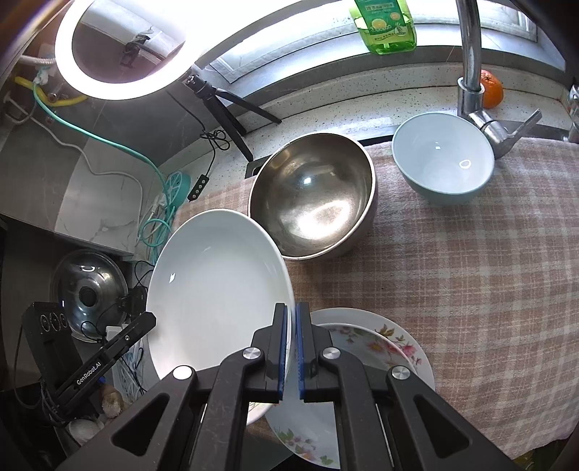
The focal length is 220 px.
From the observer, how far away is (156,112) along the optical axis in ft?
1.25

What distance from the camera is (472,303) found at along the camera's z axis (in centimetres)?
16.9

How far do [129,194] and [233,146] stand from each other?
1.213ft

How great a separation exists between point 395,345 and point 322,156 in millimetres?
211

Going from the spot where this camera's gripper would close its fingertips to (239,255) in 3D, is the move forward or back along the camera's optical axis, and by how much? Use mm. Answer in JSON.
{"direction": "forward", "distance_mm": 48}

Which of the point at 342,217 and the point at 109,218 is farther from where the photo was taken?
the point at 109,218

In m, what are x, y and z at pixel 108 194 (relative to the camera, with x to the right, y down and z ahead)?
(-0.528, -0.167, 0.471)

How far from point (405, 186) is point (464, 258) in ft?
0.36

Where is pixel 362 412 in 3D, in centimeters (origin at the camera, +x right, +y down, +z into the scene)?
(2.0, 4.5, 4.9)

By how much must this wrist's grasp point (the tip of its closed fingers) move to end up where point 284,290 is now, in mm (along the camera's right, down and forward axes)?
(-5, -12, 10)

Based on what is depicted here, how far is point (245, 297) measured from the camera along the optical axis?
0.561 ft

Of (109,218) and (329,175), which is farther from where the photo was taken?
(109,218)

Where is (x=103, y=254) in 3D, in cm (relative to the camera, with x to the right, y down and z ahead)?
(-62.7, 0.9, 55.3)

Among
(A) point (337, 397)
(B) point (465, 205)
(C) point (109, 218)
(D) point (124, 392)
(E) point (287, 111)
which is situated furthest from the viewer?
(D) point (124, 392)

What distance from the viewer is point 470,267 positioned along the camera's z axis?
0.18 m

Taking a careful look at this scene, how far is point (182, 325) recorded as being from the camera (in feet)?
0.64

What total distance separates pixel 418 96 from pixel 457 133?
18.3 centimetres

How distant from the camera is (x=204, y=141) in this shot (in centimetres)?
48.8

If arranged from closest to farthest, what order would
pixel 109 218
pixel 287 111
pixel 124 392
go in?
pixel 287 111
pixel 109 218
pixel 124 392

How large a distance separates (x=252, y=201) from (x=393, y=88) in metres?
0.33

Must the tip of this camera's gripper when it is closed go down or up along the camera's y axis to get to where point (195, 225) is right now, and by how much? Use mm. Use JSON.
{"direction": "up", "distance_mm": 61}

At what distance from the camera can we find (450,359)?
0.17 metres

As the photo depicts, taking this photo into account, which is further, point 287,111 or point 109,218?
point 109,218

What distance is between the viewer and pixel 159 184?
621 millimetres

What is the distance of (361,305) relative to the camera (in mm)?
230

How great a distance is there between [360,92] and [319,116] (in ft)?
0.31

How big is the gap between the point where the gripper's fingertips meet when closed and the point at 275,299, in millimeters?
28
